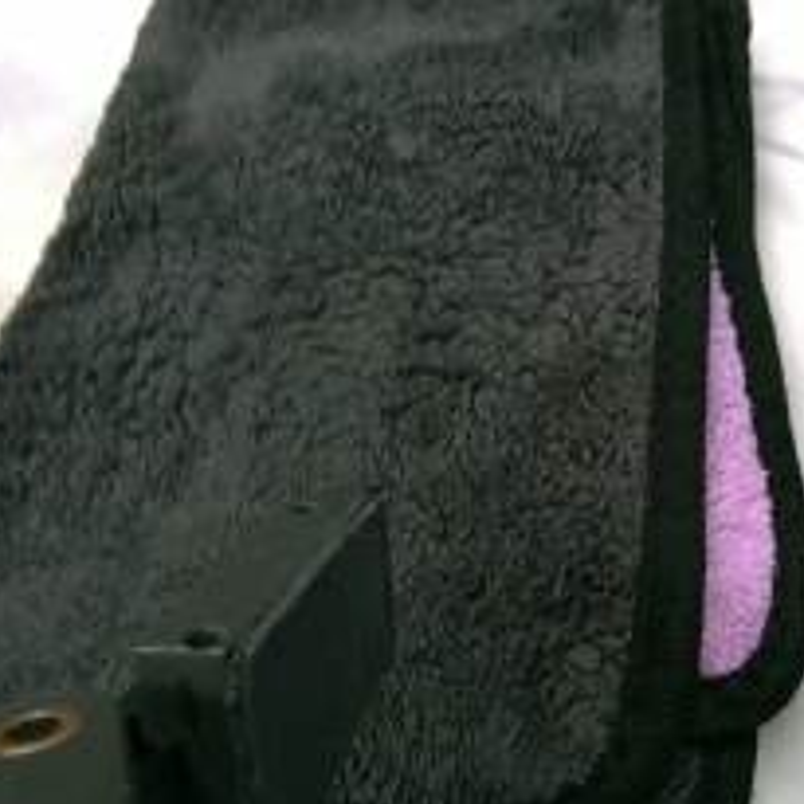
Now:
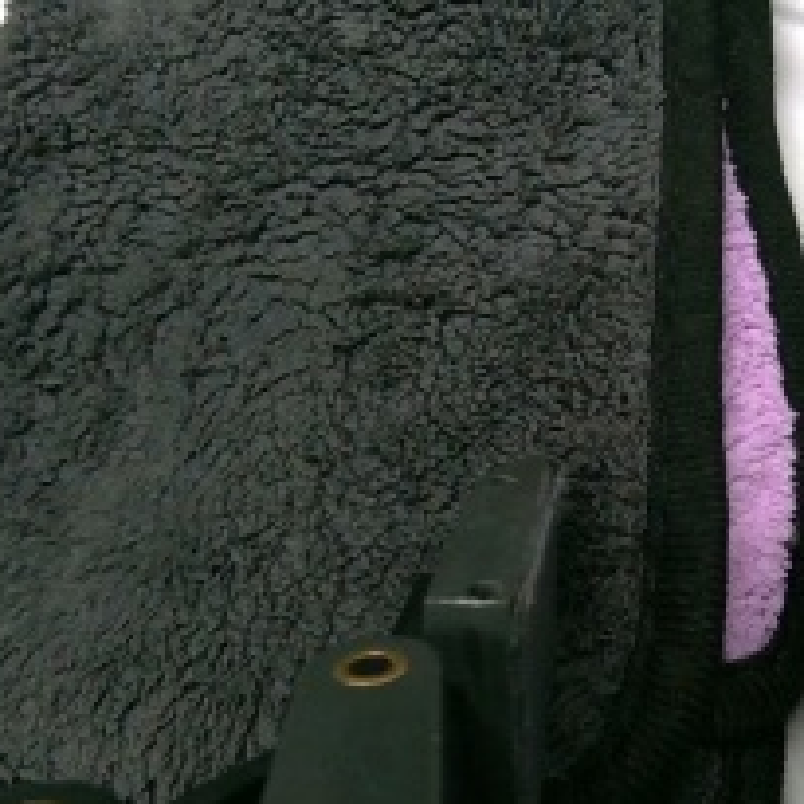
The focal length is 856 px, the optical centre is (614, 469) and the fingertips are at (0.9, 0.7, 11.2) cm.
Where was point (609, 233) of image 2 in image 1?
[616, 326]
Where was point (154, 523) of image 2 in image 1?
[220, 550]
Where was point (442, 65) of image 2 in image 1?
[478, 178]
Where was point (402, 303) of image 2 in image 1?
[440, 376]
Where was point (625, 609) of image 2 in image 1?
[619, 634]
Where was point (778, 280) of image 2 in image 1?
[754, 365]
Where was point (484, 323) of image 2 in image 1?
[508, 395]
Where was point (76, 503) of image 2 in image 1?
[153, 532]
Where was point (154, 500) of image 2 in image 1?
[221, 530]
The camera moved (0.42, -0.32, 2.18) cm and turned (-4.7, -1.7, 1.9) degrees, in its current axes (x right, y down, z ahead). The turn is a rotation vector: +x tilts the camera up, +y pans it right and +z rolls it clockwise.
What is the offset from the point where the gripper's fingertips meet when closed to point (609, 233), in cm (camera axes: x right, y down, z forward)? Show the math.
Match in image 1: (616, 326)
Lens distortion: small
Without the rotation = (616, 326) rotated by (4.7, 1.7, -1.9) degrees = (636, 252)
Disparity in x = 636 − 609 = 27 px
Pixels from centre = 636 − 614 = 22 px
Depth = (focal length × move right − pixels from centre × move ahead) ÷ disparity = (856 × 0.42 − 22 × 2.18) ÷ 27 = (359.52 − 47.96) ÷ 27 = 311.56 ÷ 27 = 11.5 cm
Right of the camera = (x − centre x) × depth ÷ focal length = (609 − 614) × 11.5 ÷ 856 = -0.1 cm
Down from the camera = (y − centre y) × depth ÷ focal length = (233 − 469) × 11.5 ÷ 856 = -3.2 cm
From the fingertips = (right, down, depth) − fingertips = (-0.1, -3.2, 11.5) − (0.9, 0.7, 11.2) = (-1.0, -3.9, 0.3) cm
Between the fingers? no
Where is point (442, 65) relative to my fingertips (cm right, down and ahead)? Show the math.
Match in image 1: (478, 178)
Lens distortion: small
Without the rotation = (478, 178) rotated by (4.7, 1.7, -1.9) degrees = (489, 103)
Disparity in x = 489 − 442 = 47 px
Pixels from centre = 489 − 614 = -125 px
Depth = (focal length × move right − pixels from centre × move ahead) ÷ disparity = (856 × 0.42 − (-125) × 2.18) ÷ 47 = (359.52 − (-272.5)) ÷ 47 = 632.02 ÷ 47 = 13.4 cm
Right of the camera = (x − centre x) × depth ÷ focal length = (442 − 614) × 13.4 ÷ 856 = -2.7 cm
Down from the camera = (y − centre y) × depth ÷ focal length = (65 − 469) × 13.4 ÷ 856 = -6.3 cm
From the fingertips = (right, down, depth) − fingertips = (-2.7, -6.3, 13.4) − (0.9, 0.7, 11.2) = (-3.6, -7.0, 2.2) cm
Between the fingers? no
